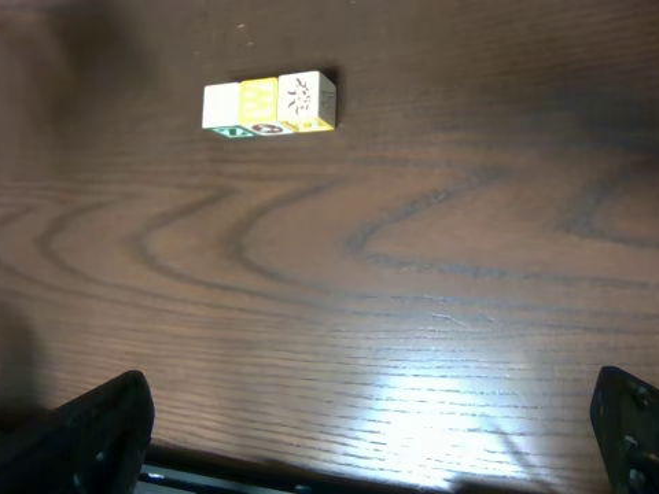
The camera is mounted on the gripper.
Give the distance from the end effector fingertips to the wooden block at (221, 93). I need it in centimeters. Approximately 26.9 cm
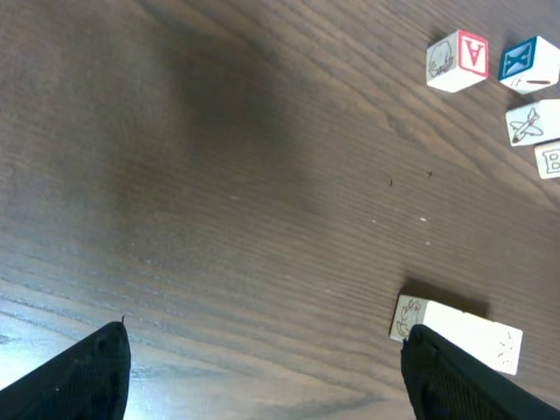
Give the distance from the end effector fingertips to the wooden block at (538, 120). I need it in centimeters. Approximately 31.4 cm
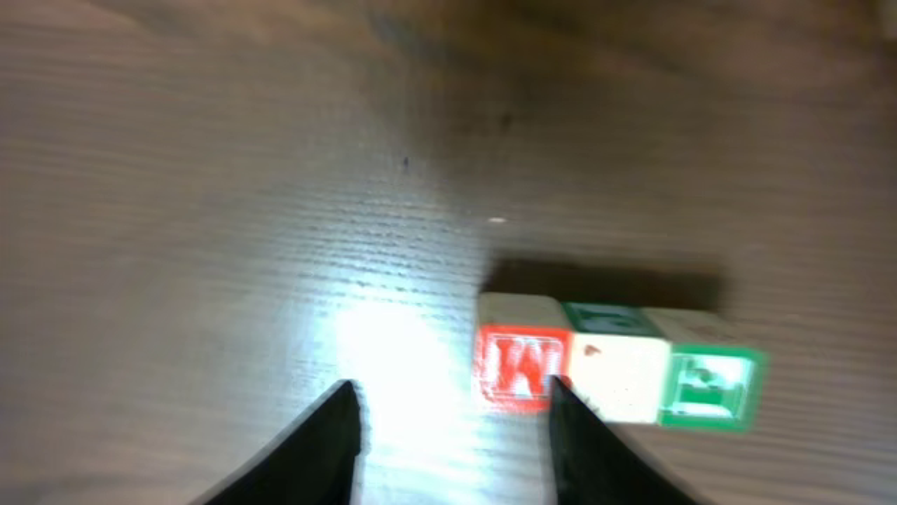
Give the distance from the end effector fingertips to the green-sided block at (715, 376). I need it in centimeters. Approximately 10.2 cm
